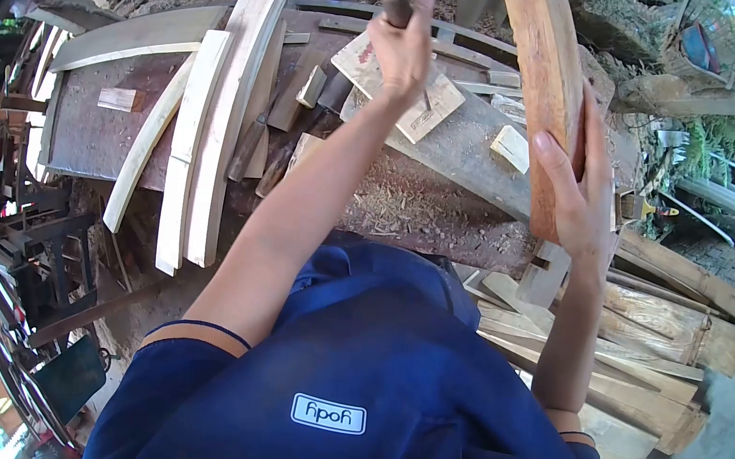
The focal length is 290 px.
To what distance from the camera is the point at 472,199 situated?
61.2 cm

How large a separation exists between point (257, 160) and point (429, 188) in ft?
1.193

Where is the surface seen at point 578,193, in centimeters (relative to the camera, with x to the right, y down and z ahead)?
(15.8, -2.9, 17.8)

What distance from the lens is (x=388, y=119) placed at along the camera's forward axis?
27.9 centimetres

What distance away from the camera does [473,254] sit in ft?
2.122

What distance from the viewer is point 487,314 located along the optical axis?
1176 millimetres

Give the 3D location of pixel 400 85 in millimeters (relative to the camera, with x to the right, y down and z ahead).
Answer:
(31, -145, 266)

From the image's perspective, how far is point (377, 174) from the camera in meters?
0.603

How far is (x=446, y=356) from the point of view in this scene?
17.5 cm

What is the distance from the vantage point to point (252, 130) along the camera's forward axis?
515mm

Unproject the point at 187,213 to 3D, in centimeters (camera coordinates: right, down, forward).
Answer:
(-40.3, -4.1, 56.3)

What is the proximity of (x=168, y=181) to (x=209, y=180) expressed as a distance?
123mm

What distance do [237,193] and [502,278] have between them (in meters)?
1.198

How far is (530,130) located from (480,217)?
446 mm

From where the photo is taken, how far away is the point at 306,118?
1.831 ft

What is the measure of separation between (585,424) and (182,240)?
1567 millimetres

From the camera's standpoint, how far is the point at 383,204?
2.023ft
